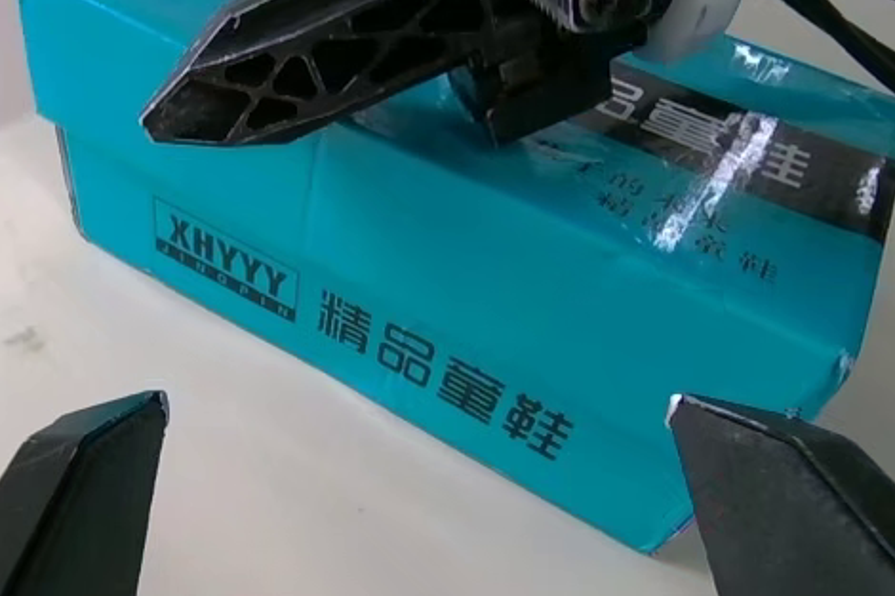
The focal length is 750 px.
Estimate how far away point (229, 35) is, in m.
0.143
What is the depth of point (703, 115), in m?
0.188
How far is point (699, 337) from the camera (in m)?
0.151
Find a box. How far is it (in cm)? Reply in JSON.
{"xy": [524, 296], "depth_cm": 16.6}
